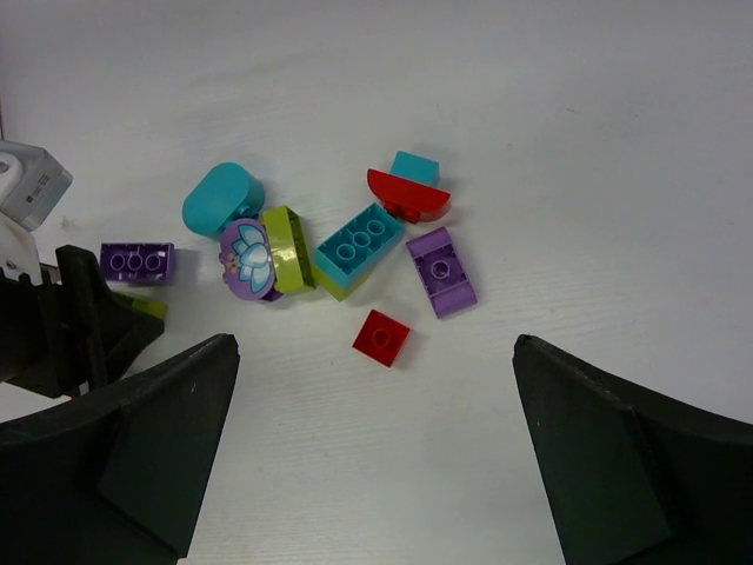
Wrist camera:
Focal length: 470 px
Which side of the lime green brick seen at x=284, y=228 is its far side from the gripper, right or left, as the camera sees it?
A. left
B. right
A
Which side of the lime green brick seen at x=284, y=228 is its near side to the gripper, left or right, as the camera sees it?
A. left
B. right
B
